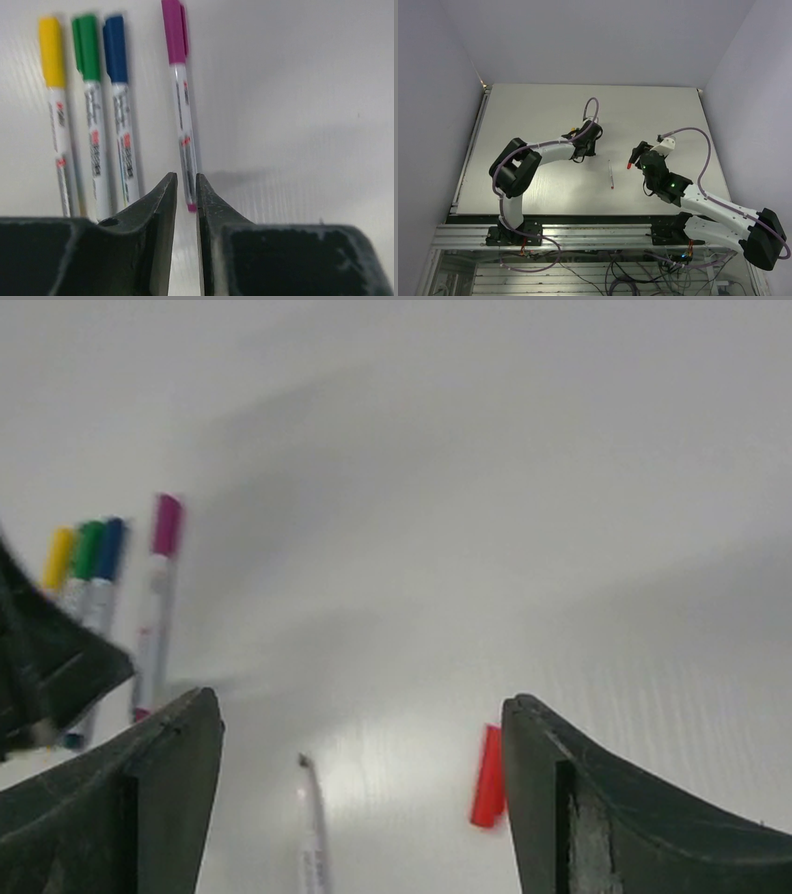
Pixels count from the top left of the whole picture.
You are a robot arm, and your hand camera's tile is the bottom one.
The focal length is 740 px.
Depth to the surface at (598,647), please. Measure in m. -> 0.317 meters.
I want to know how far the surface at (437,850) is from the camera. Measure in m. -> 0.304 meters.
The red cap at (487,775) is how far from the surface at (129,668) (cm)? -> 18.8 centimeters.
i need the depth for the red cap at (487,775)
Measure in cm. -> 30.2 centimeters.
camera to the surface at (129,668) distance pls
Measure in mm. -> 367 millimeters.
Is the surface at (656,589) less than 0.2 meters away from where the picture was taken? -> No.
